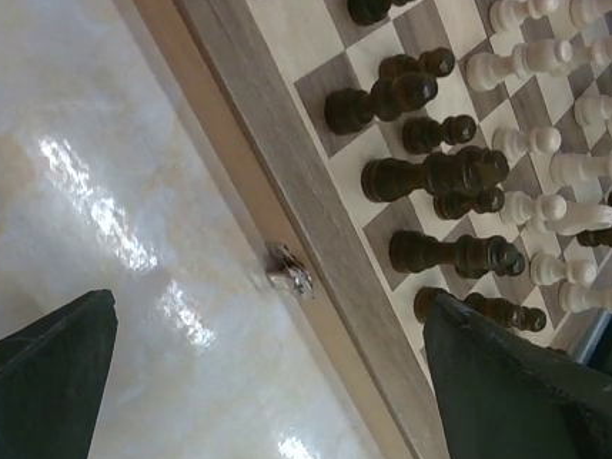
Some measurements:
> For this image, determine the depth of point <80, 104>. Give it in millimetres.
173 millimetres
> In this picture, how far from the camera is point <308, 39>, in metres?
0.202 metres
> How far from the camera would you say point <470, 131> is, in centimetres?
22.9 centimetres
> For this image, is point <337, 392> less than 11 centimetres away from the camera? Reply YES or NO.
NO
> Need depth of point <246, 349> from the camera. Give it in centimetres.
21.3 centimetres
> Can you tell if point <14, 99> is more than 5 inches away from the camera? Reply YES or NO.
YES
